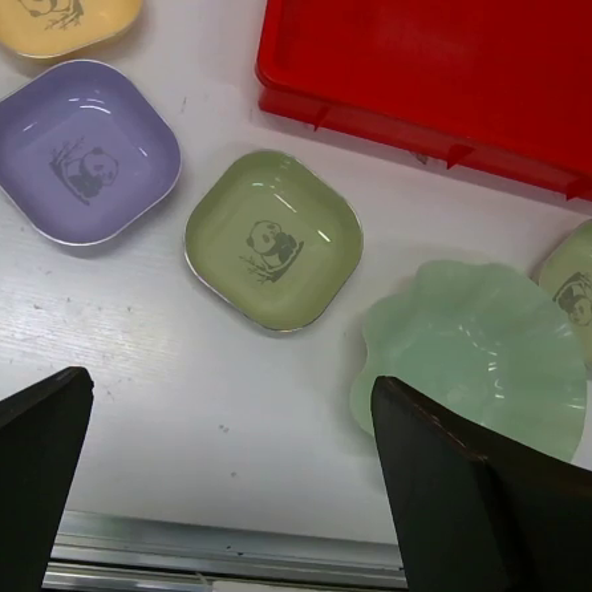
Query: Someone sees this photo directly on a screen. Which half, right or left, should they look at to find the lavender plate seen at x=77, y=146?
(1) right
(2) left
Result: 2
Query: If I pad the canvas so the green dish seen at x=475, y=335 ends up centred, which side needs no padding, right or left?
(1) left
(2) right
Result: 1
